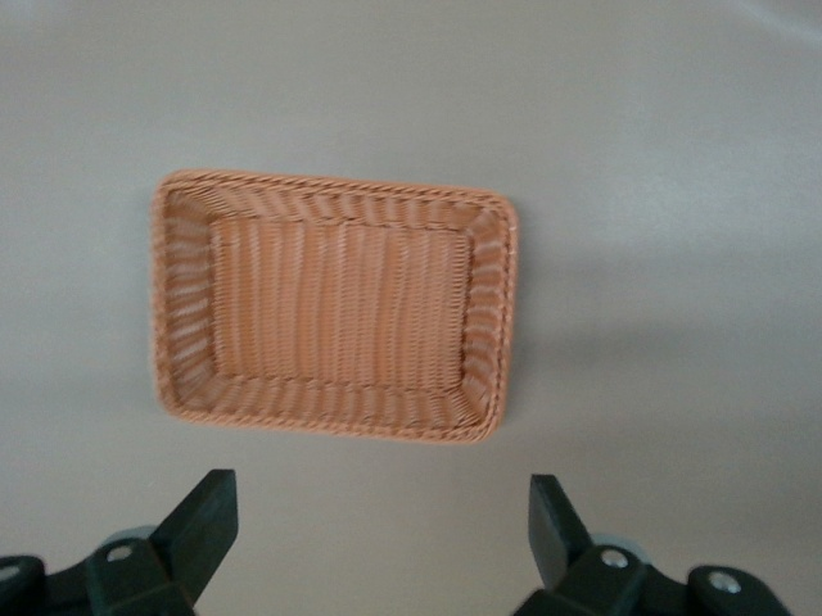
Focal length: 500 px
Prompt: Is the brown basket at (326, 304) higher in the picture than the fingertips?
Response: yes

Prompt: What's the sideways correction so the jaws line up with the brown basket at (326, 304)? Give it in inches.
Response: 3.3 inches left

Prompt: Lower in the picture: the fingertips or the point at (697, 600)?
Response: the point at (697, 600)

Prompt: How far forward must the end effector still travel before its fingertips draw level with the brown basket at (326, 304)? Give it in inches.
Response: ~14.7 inches

